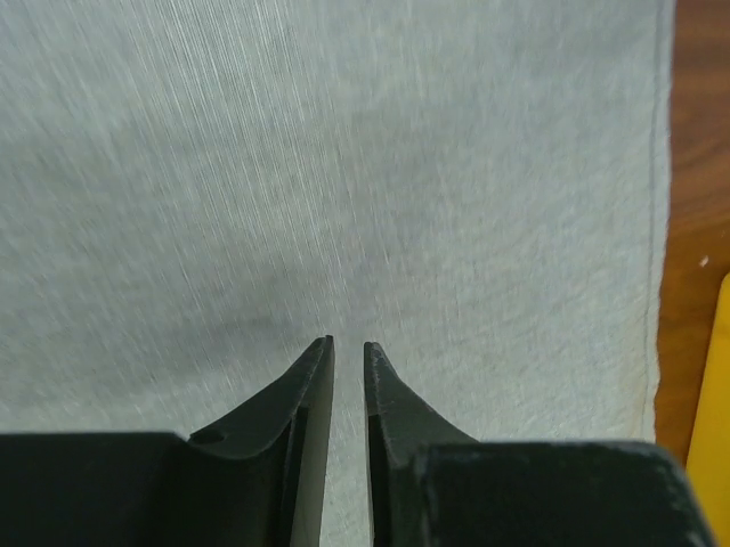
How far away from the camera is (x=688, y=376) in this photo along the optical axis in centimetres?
29.4

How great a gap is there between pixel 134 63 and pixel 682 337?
1.071 feet

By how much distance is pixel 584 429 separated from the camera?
10.52 inches

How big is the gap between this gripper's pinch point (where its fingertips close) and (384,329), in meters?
0.051

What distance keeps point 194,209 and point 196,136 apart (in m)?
0.025

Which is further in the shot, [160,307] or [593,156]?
[593,156]

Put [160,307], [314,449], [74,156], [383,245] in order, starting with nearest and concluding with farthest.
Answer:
[314,449] → [74,156] → [160,307] → [383,245]

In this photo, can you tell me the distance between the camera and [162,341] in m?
0.164

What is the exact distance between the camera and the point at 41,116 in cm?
13.4

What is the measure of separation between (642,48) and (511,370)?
0.170m

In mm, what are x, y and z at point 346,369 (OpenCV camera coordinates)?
(-12, 41, 195)

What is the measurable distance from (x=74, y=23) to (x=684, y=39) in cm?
26.4

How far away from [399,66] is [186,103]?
8.0 centimetres

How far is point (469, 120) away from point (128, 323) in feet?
0.509

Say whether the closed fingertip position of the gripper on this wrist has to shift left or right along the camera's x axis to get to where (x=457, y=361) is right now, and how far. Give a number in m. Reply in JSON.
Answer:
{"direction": "right", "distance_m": 0.050}

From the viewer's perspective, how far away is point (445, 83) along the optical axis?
179 mm

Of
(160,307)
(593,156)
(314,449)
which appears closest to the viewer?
(314,449)

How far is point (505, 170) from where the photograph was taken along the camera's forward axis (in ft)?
0.655

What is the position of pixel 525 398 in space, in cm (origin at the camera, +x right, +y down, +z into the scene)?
(8.3, 6.6, 24.2)

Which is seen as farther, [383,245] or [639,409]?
[639,409]

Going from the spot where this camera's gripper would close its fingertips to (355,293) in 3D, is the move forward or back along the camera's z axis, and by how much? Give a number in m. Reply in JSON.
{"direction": "forward", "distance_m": 0.040}

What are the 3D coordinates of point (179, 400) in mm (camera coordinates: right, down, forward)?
(-75, 48, 172)

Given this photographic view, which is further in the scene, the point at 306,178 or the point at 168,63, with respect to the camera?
the point at 306,178

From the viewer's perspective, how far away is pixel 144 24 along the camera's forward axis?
13.7cm

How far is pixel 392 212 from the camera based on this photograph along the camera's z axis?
18.5cm

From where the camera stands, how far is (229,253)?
0.165m

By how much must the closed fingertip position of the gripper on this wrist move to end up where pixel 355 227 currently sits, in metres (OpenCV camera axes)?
(0.001, -0.045, 0.032)
